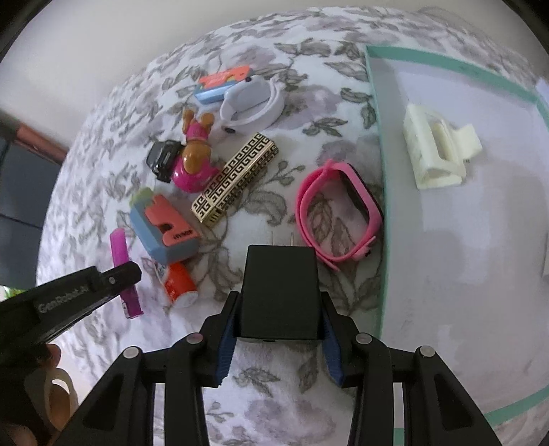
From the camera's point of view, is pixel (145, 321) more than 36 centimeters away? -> No
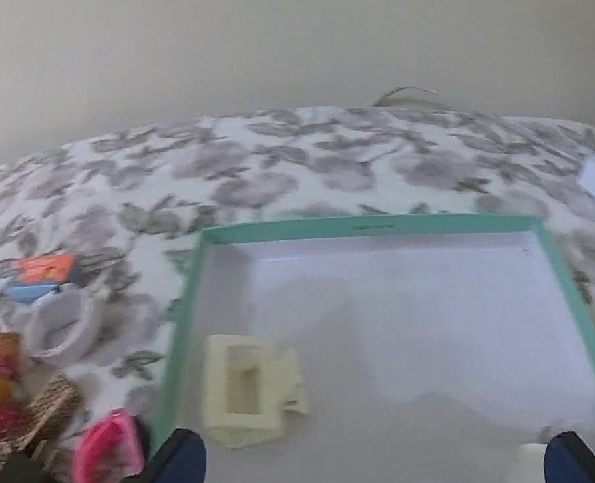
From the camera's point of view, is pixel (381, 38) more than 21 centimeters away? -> Yes
